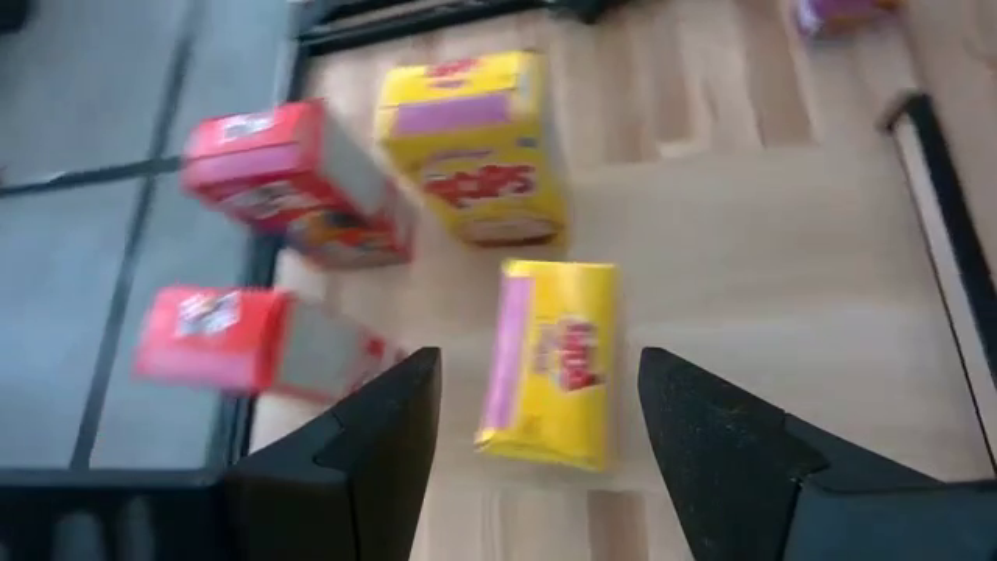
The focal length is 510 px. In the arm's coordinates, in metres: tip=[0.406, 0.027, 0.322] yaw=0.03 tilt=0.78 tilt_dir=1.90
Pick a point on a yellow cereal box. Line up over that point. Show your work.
Yellow cereal box: pixel (546, 415)
Where the gripper would land: (588, 413)
Gap right in the image ≈ -0.014 m
Gap up in the image ≈ -0.001 m
Image right, in the arm's axes = (cos(yaw), sin(yaw)) = (cos(0.03), sin(0.03)) = (1.000, 0.030)
Image up, in the arm's axes = (-sin(yaw), cos(yaw)) = (-0.030, 1.000)
Move = gap right × image right + gap up × image up = -0.014 × (1.000, 0.030) + (-0.001) × (-0.030, 1.000) = (-0.014, -0.001) m
New position = tip + move = (0.406, 0.027) + (-0.014, -0.001) = (0.392, 0.026) m
Length of the move = √((-0.014)² + (-0.001)²) = 0.014 m
Already lined up (within 0.02 m)? 0.014 < 0.02, so yes
